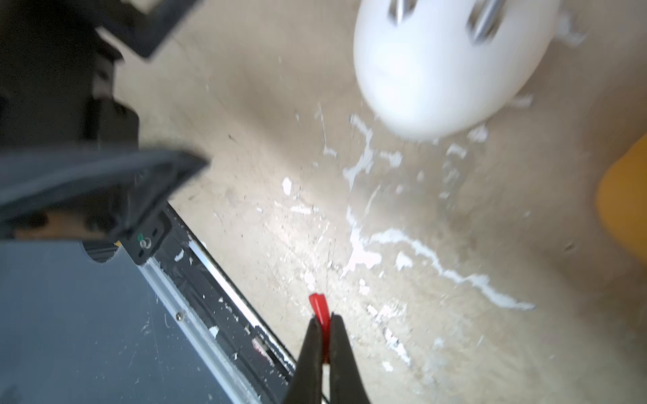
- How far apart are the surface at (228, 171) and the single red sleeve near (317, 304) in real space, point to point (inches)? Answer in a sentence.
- distance from the surface at (228, 171) to the single red sleeve near (317, 304) is roughly 9.0 in
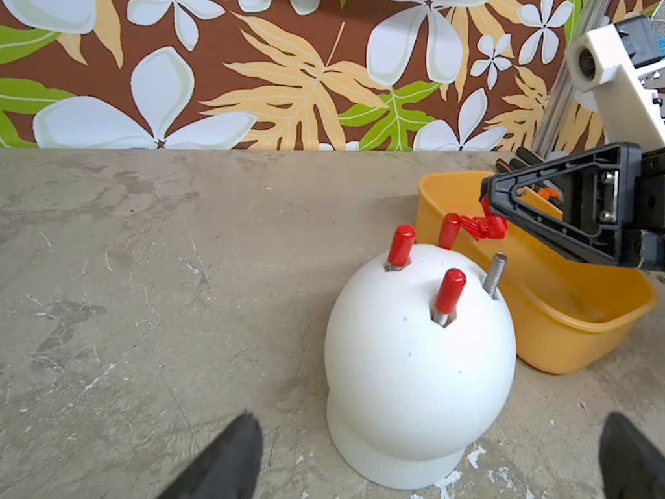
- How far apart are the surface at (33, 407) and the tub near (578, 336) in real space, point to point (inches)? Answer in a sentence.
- distance from the surface at (33, 407) to the tub near (578, 336) is roughly 13.7 in
